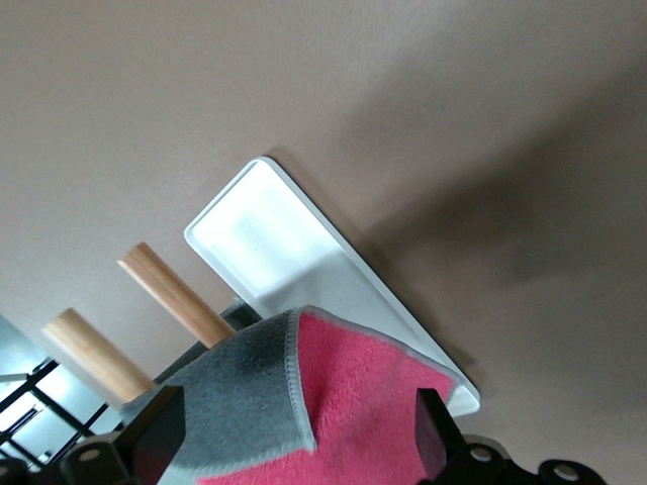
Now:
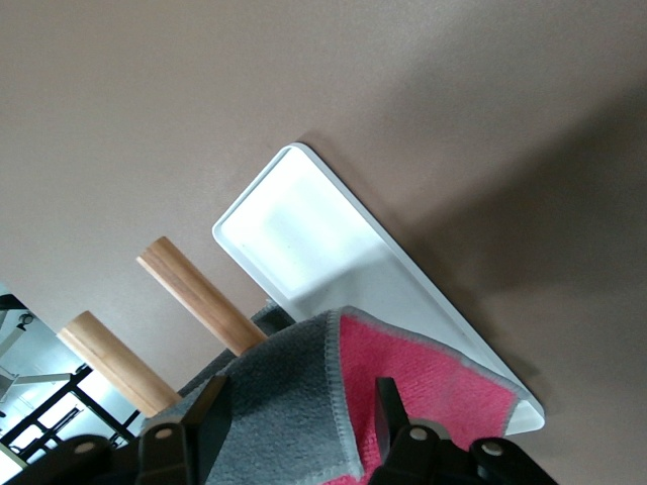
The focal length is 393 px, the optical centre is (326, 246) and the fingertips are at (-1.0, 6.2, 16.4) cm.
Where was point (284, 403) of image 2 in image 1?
[247, 392]
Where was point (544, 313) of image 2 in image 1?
[479, 309]
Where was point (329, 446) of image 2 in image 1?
[286, 425]
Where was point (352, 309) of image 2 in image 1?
[311, 308]
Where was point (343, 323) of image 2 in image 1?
[302, 320]
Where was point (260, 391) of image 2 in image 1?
[225, 381]
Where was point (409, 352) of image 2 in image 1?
[360, 343]
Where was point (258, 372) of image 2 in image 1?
[225, 363]
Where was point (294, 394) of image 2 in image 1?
[256, 382]
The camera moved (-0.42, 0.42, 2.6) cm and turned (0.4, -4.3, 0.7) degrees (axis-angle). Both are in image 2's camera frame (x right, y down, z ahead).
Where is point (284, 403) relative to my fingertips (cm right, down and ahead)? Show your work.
Same point in image 1: (247, 392)
Lens distortion: small
Corrected for the turn = (247, 392) rotated by (-0.4, 4.3, -0.7) degrees = (279, 394)
Shift in y = 394 - 403 = -9 px, too small to triangulate
Depth ~ 14.5 cm
Right of the camera = (x - centre x) * depth / focal length = (284 - 326) * 14.5 / 393 = -1.5 cm
Down from the camera = (y - centre y) * depth / focal length = (403 - 246) * 14.5 / 393 = 5.8 cm
From the fingertips = (right, down, depth) - fingertips = (-1.5, 5.8, 14.5) - (-1.0, 6.2, 16.4) = (-0.5, -0.4, -1.9) cm
Would the fingertips close on that exact spot? yes
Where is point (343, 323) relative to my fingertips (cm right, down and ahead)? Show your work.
Same point in image 1: (302, 320)
Lens distortion: small, but the parallax is too slight for a reliable depth
Depth ~ 16.5 cm
Right of the camera = (x - centre x) * depth / focal length = (343 - 326) * 16.5 / 393 = 0.7 cm
Down from the camera = (y - centre y) * depth / focal length = (323 - 246) * 16.5 / 393 = 3.2 cm
From the fingertips = (right, down, depth) - fingertips = (0.7, 3.2, 16.5) - (-1.0, 6.2, 16.4) = (1.7, -3.0, 0.1) cm
Would the fingertips close on that exact spot? no
